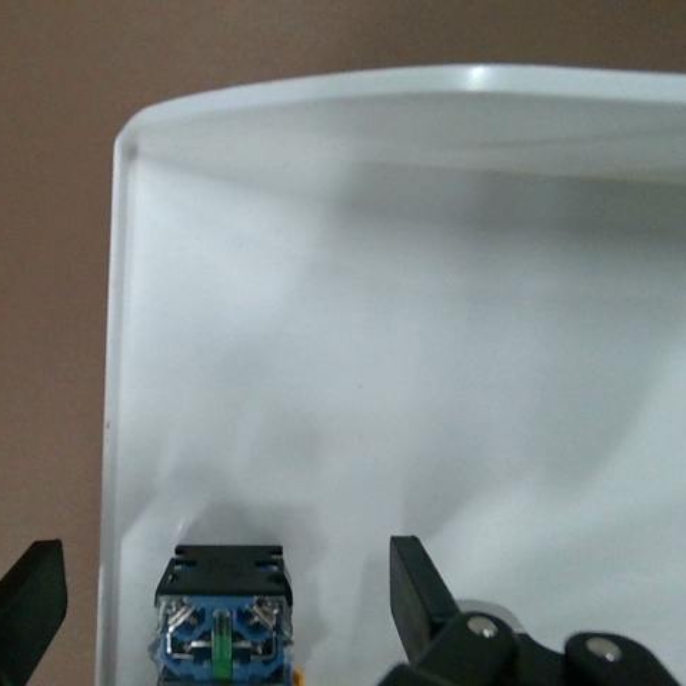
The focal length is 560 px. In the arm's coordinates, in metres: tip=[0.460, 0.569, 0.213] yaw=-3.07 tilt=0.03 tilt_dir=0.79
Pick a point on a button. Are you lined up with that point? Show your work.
Button: pixel (222, 618)
Going straight down, the gripper lands at: (235, 489)
Error right in the picture ≈ -0.002 m
Error up in the picture ≈ -0.026 m
Picture right, in the arm's axes = (cos(yaw), sin(yaw)) = (cos(-3.07), sin(-3.07)) = (-0.997, -0.072)
Picture up, in the arm's axes = (-sin(yaw), cos(yaw)) = (0.072, -0.997)
Move = error right × picture right + error up × picture up = -0.002 × (-0.997, -0.072) + (-0.026) × (0.072, -0.997) = (0.000, 0.026) m
Target = tip + move = (0.460, 0.569) + (0.000, 0.026) = (0.460, 0.595) m
Length of the move = √(0.000² + 0.026²) = 0.026 m
Lined up (within 0.02 m)? 0.026 ≥ 0.02, so no
